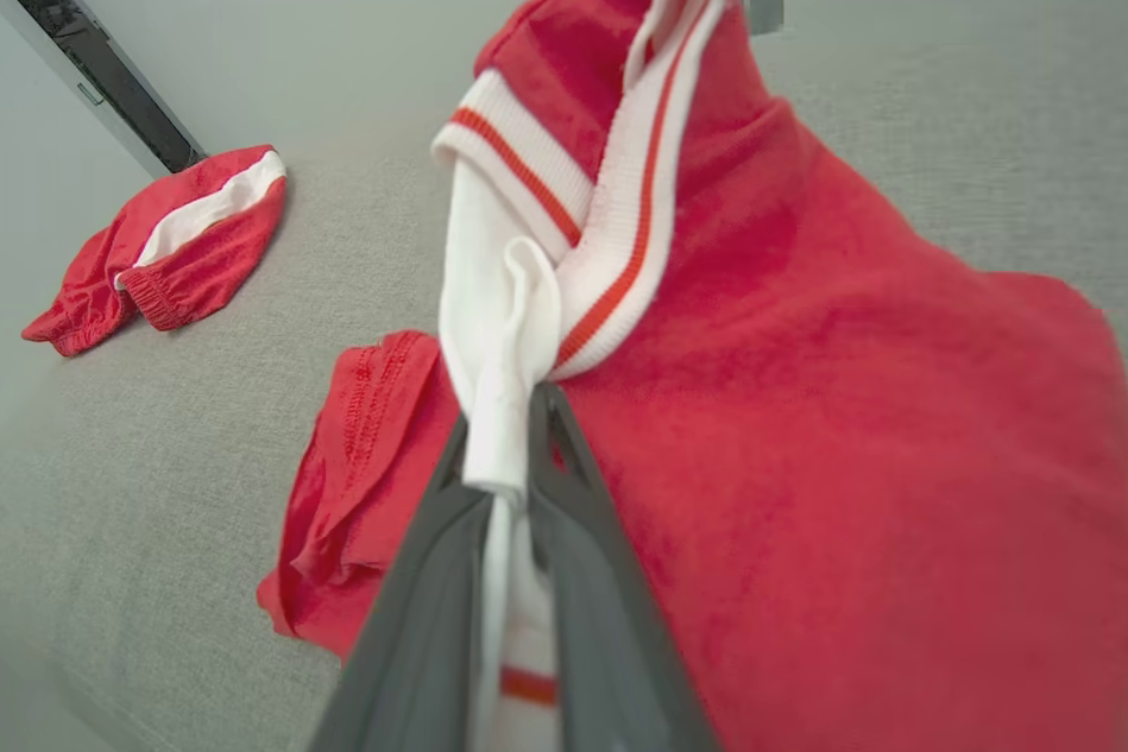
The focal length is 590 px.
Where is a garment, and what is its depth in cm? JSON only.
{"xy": [168, 263], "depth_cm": 39.4}
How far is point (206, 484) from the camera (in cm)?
30.1
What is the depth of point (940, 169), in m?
0.234
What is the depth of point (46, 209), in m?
0.812
